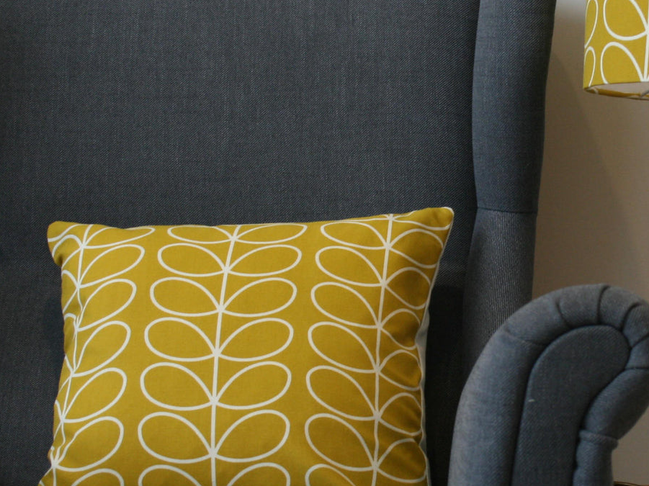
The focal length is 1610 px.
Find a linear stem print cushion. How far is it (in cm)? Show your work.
Pixel: (240, 371)
Opposite edges: (56, 412), (424, 327)
Size in pixels = √((424 − 56)² + (412 − 327)²) = 378 px
True size ≈ 36.2 cm
Depth = focal length × true size / size in pixels = 1610 × 36.2 / 378 = 154.2 cm
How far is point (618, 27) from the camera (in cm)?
158.5
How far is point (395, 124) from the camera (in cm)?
174.5
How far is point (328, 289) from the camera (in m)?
1.572
